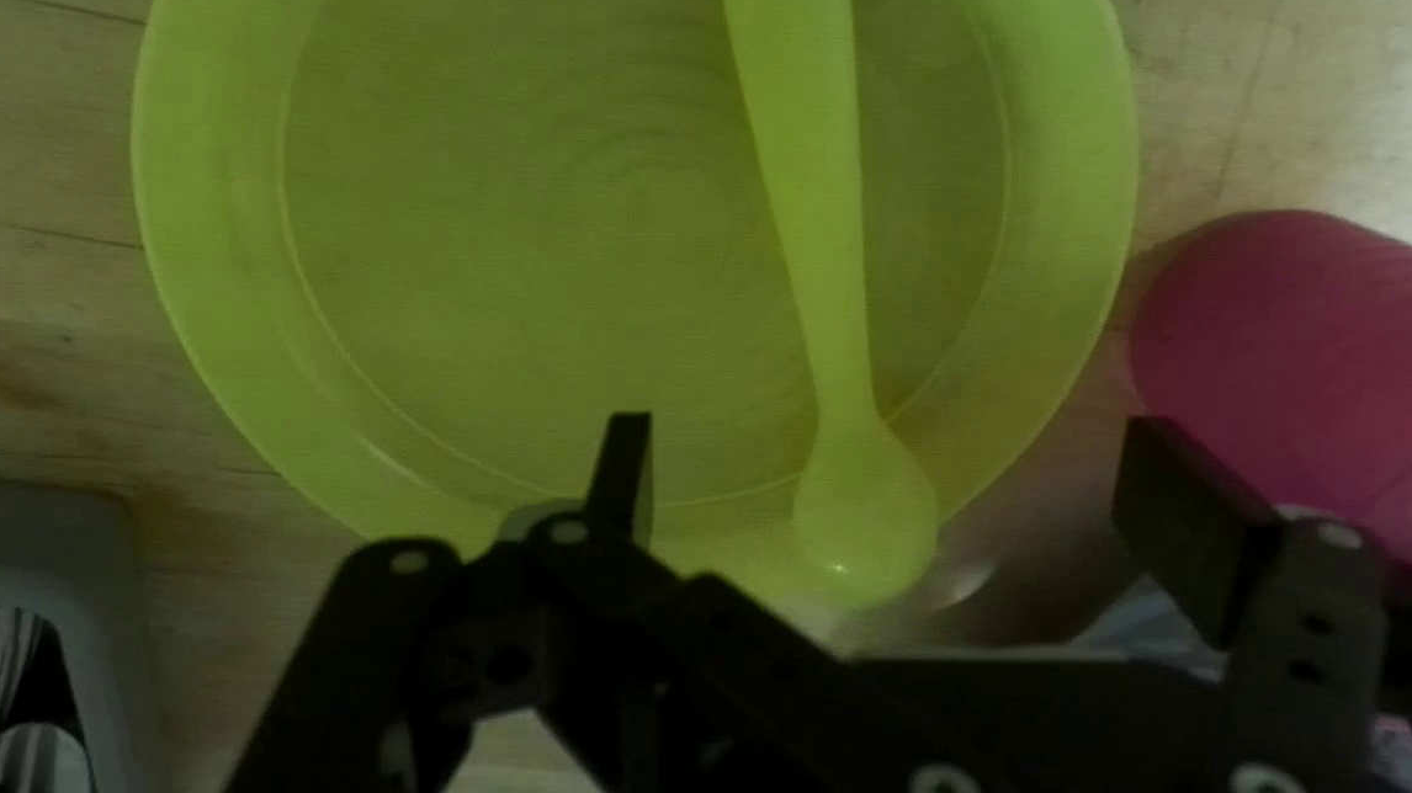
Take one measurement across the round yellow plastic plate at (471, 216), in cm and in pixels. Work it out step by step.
Real span ≈ 18.3 cm
Opposite edges: (152, 269), (1121, 269)
Apparent span = 1121 - 152 = 969 px
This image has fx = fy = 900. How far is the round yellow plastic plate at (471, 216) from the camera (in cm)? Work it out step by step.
Distance = focal length * real span / apparent span = 900 * 18.3 / 969 = 17.0 cm
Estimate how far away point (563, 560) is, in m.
0.110
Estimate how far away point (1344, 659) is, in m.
0.087
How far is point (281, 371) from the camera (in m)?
0.189
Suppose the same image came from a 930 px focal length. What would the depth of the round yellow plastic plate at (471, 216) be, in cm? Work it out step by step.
Distance = focal length * real span / apparent span = 930 * 18.3 / 969 = 17.6 cm
